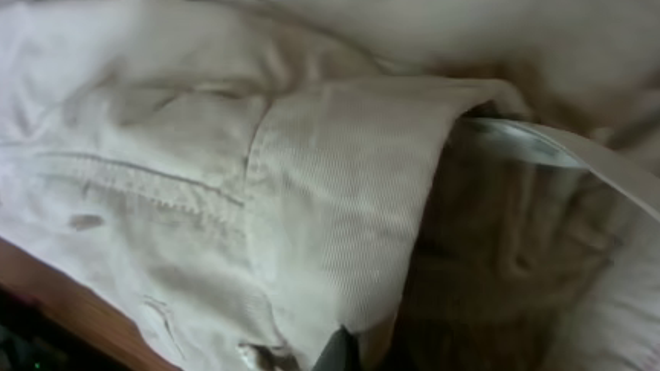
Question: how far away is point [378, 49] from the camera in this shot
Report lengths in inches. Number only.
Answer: 7.8

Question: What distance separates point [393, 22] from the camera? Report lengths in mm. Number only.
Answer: 189

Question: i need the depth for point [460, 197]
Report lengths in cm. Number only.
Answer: 19.0

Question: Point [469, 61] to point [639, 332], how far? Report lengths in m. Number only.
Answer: 0.123

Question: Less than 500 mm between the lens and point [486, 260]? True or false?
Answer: True

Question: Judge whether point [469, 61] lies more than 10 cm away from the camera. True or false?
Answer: True

